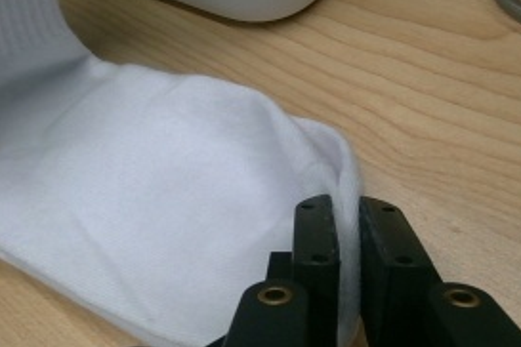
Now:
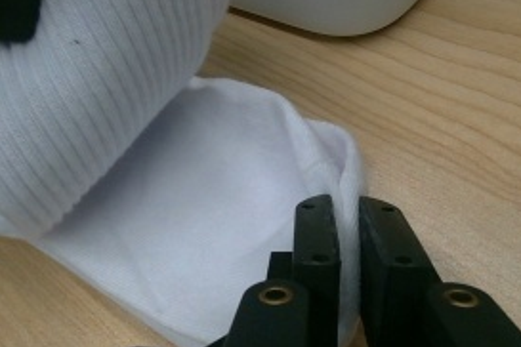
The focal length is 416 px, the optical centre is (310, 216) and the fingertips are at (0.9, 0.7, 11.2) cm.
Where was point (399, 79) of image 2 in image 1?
[306, 63]
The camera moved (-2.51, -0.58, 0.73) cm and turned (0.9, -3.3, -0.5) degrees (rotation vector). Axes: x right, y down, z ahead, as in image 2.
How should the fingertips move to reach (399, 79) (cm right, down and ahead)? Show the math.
Match in image 1: (306, 63)
Lens distortion: small
Without the rotation = (306, 63) rotated by (-0.9, 3.3, 0.5) degrees = (331, 70)
Parallax in x = 331 − 399 = -68 px
Pixels from centre = 331 − 310 = 21 px
Depth = (focal length × move right − pixels from centre × move ahead) / parallax = (416 × (-2.51) − 21 × 0.73) / (-68) = (-1044.16 − 15.33) / (-68) = -1059.49 / (-68) = 15.6 cm
Right of the camera = (x − centre x) × depth / focal length = (399 − 310) × 15.6 / 416 = 3.3 cm
Down from the camera = (y − centre y) × depth / focal length = (79 − 216) × 15.6 / 416 = -5.1 cm
From the fingertips = (right, down, depth) − fingertips = (3.3, -5.1, 15.6) − (0.9, 0.7, 11.2) = (2.4, -5.8, 4.4) cm
Between the fingers? no
